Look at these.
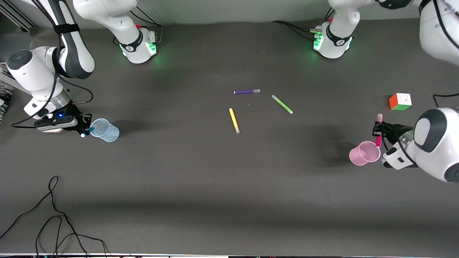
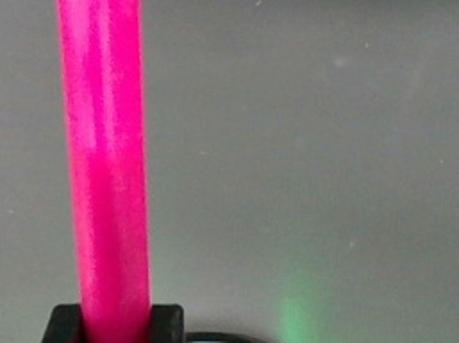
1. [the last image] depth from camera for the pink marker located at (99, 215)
about 5.5 in
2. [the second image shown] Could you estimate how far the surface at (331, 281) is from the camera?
about 22.1 in
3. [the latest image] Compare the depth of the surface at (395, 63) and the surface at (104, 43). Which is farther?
the surface at (395, 63)
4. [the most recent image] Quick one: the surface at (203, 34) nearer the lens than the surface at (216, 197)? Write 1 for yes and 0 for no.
1
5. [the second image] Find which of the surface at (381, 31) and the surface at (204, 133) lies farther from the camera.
the surface at (204, 133)
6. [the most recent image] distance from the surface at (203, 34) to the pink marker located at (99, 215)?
about 8.9 in
